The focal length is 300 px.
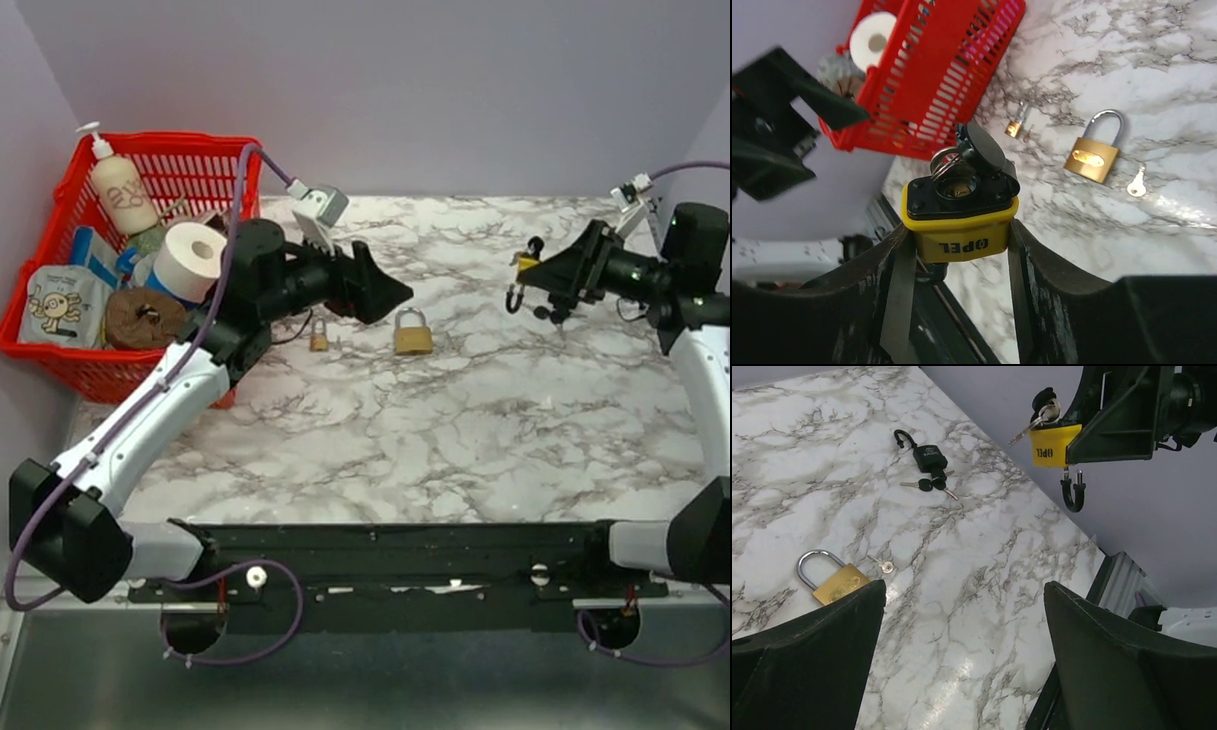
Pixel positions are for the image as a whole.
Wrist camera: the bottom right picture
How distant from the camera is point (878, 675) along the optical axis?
1.277 feet

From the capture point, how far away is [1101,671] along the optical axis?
0.08 metres

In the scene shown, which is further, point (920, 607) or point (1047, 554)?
point (1047, 554)

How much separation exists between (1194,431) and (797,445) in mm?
556

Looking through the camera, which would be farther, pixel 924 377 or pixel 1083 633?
pixel 924 377

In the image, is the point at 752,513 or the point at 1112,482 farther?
the point at 1112,482

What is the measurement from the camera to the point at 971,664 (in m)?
0.46

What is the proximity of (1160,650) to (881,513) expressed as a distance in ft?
1.60

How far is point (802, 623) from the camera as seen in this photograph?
0.09 metres

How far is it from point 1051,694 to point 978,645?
0.16 meters

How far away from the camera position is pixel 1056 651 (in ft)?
0.43

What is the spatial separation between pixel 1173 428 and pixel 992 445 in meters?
0.48

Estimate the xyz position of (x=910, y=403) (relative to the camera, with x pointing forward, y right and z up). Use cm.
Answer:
(66.0, -14.8, 33.1)

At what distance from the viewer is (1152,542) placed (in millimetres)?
714

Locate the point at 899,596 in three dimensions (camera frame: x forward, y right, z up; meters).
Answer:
(0.451, -0.117, -0.069)

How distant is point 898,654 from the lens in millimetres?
413

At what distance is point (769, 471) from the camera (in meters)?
0.44
